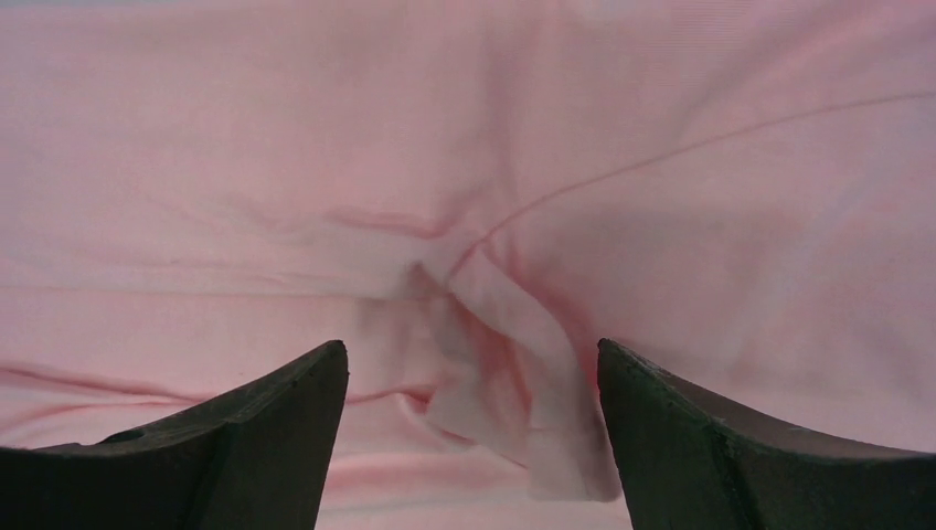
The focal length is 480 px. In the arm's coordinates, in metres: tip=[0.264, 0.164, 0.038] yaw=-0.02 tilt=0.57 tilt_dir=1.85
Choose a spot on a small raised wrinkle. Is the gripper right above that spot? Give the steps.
Small raised wrinkle: at (497, 342)
Where the gripper would land: (482, 330)
Error right in the image ~ 0.005 m
Error up in the image ~ -0.005 m
Image right, in the arm's axes = (cos(yaw), sin(yaw)) = (cos(-0.02), sin(-0.02)) = (1.000, -0.020)
Image up, in the arm's axes = (-sin(yaw), cos(yaw)) = (0.020, 1.000)
Move = error right * image right + error up * image up = 0.005 * (1.000, -0.020) + (-0.005) * (0.020, 1.000) = (0.005, -0.005) m
New position = tip + move = (0.264, 0.164) + (0.005, -0.005) = (0.269, 0.159) m
Distance to move = sqrt(0.005**2 + (-0.005)**2) = 0.007 m
Lined up (within 0.02 m)? 0.007 < 0.02, so yes
